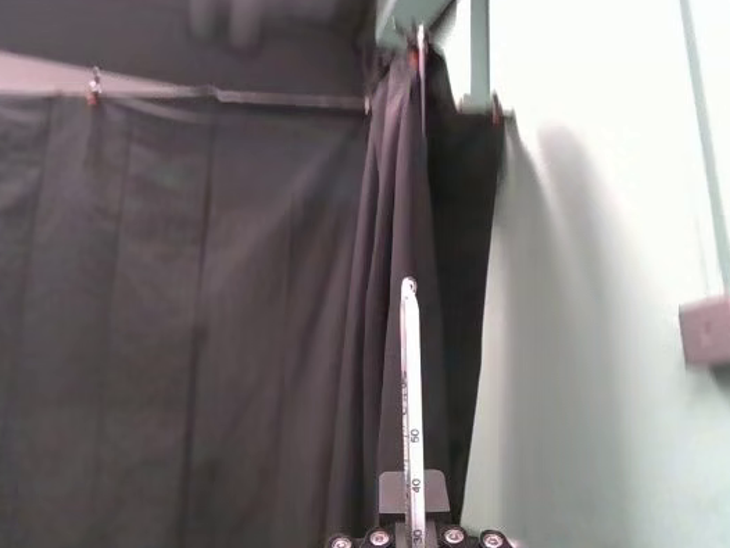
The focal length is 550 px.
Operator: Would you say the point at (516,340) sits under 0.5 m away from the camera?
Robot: no
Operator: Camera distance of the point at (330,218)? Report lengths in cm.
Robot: It's about 130.3 cm away.
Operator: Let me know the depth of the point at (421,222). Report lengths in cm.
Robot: It's 103.9 cm away.
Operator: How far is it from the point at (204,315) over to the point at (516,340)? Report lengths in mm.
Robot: About 700 mm.
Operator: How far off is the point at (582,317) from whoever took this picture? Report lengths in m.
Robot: The point at (582,317) sits about 1.034 m away.
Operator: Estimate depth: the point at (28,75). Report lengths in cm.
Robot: It's about 260.8 cm away.
